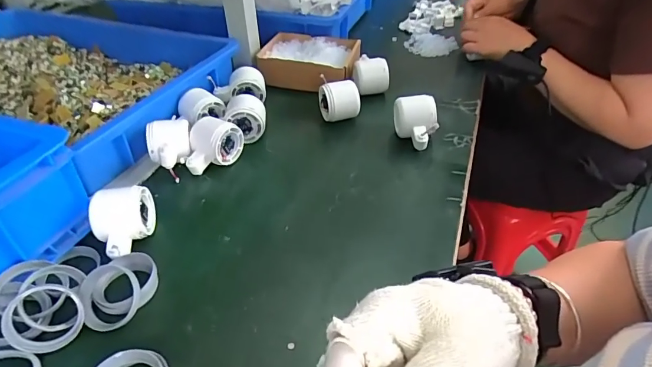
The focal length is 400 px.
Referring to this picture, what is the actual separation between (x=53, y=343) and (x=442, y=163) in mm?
489

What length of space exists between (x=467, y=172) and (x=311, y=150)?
0.22 meters

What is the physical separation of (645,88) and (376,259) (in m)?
0.56

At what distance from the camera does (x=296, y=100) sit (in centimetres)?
71.8

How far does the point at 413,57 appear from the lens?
35.68 inches

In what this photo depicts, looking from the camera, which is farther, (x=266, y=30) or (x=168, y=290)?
(x=266, y=30)

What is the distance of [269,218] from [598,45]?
644 mm

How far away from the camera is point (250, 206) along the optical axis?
1.670 ft

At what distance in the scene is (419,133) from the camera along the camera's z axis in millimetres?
577

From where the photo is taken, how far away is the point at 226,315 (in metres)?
0.39

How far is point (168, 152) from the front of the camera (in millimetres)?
542

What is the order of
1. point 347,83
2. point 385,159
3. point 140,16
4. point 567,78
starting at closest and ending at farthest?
point 385,159, point 347,83, point 567,78, point 140,16

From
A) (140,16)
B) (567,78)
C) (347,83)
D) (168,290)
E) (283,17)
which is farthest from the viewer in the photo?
(140,16)

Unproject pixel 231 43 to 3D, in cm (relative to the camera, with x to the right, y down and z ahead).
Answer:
(-16.8, -24.9, 72.6)

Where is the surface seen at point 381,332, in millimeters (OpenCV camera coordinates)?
(29, 76, 207)

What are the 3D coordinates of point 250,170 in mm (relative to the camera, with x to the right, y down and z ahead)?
(-106, -18, 566)

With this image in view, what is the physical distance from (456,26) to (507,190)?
0.46 m

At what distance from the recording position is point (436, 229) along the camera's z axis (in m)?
0.48

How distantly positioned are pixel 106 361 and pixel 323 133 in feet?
1.41

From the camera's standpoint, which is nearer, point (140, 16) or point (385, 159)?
point (385, 159)

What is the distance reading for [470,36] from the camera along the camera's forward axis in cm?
83.0

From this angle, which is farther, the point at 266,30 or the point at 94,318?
the point at 266,30

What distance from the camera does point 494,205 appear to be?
0.97 metres
